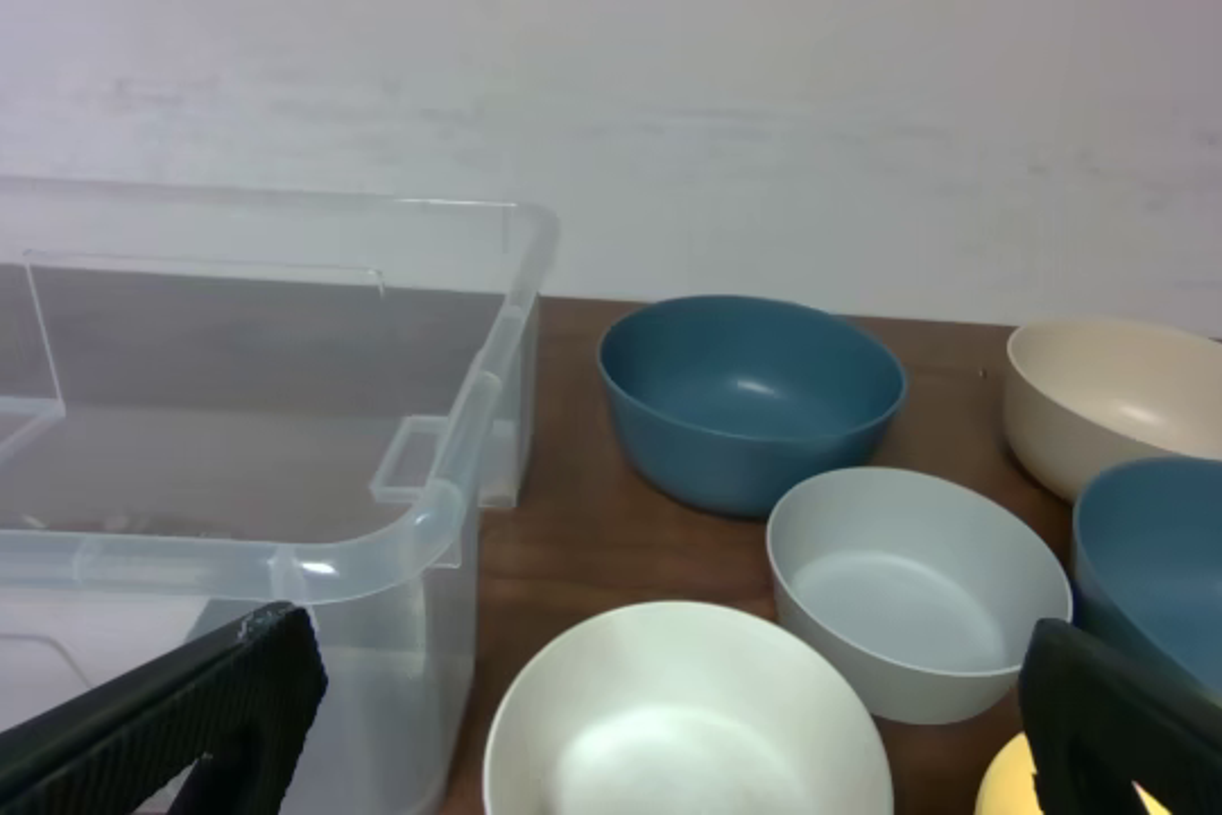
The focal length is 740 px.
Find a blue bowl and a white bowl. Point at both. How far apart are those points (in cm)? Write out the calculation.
Blue bowl: at (759, 388), depth ~ 47.6 cm
White bowl: at (673, 714), depth ~ 26.9 cm
Gap across the image ~ 13.8 cm
Depth gap = 47.6 - 26.9 = 20.7 cm
Distance = sqrt(gap across the image**2 + depth gap**2) = sqrt(13.8**2 + 20.7**2) = 24.9 cm
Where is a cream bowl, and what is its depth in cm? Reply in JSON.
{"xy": [1130, 392], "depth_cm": 47.3}
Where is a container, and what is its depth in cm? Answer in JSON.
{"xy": [241, 358], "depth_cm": 40.6}
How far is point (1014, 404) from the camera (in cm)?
40.7
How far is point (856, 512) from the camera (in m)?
0.34
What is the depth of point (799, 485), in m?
0.33
